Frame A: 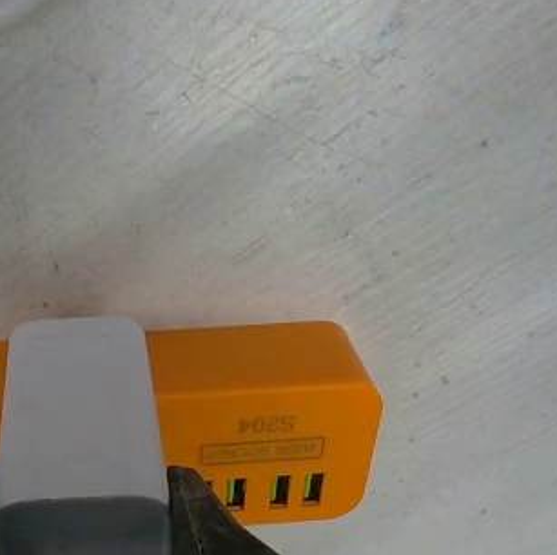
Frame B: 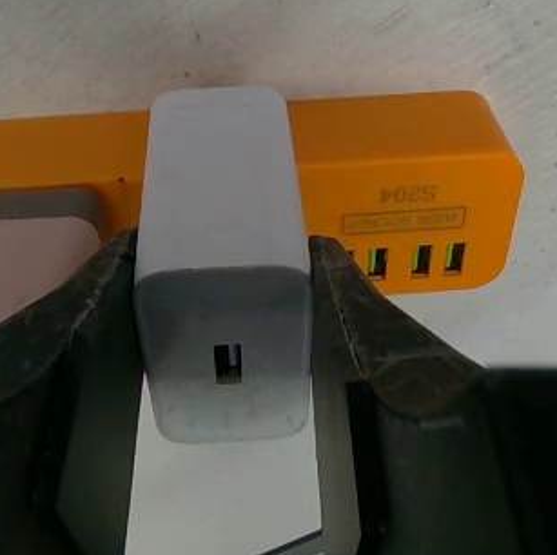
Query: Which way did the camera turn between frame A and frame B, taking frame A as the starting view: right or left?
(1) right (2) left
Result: (2)
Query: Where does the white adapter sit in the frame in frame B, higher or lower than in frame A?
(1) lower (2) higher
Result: (2)
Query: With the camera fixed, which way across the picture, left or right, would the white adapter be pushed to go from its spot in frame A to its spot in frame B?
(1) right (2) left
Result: (1)
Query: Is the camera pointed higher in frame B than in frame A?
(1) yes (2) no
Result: (2)
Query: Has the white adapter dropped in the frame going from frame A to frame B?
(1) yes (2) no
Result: (2)
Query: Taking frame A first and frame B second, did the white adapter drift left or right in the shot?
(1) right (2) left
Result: (1)
